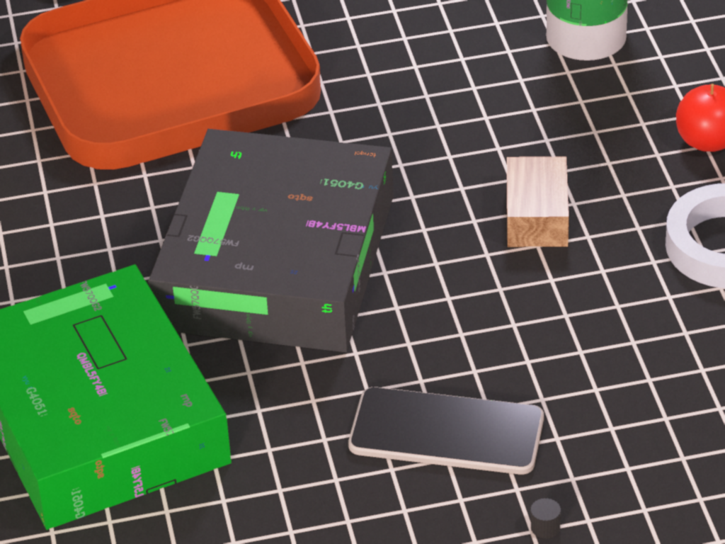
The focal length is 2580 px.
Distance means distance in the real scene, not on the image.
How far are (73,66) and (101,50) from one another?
34 mm

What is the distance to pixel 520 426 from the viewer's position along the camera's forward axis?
2.073 metres

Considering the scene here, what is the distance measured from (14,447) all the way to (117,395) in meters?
0.090

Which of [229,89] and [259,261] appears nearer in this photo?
[259,261]

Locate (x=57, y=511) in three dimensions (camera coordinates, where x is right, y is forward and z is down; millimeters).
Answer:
(-238, 2013, 187)

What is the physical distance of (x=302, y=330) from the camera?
214.7cm

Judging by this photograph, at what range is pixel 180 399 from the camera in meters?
2.041

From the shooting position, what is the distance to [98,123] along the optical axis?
7.828 feet

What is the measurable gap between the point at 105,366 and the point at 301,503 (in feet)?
0.640

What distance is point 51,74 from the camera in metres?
2.443

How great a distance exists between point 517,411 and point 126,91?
0.557 m

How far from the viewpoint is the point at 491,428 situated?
2.073 metres

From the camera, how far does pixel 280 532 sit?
2.011 metres

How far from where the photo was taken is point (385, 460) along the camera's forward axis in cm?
206.3

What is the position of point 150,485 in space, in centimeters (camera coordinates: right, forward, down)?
(-16.8, 204.1, 16.9)

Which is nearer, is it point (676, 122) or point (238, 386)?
point (238, 386)
